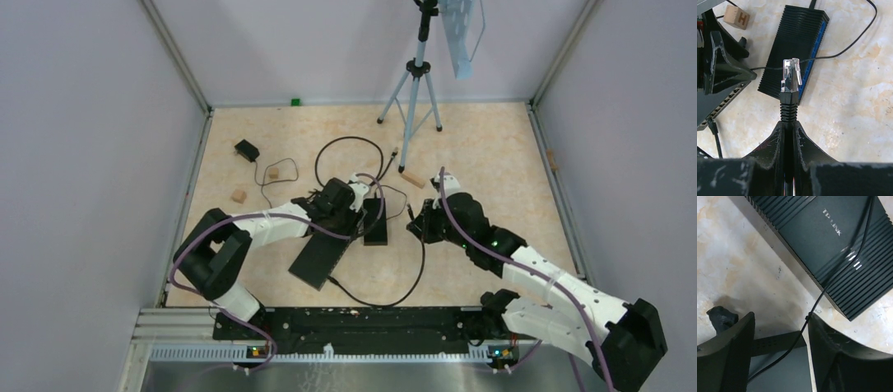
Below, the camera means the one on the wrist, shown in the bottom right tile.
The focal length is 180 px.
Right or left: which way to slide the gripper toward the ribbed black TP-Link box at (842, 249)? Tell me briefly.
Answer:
Right, I think.
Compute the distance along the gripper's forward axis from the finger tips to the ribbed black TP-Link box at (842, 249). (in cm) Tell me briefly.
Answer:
That'd be 2.1 cm.
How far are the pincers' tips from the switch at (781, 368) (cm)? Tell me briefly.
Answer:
Roughly 4.3 cm.
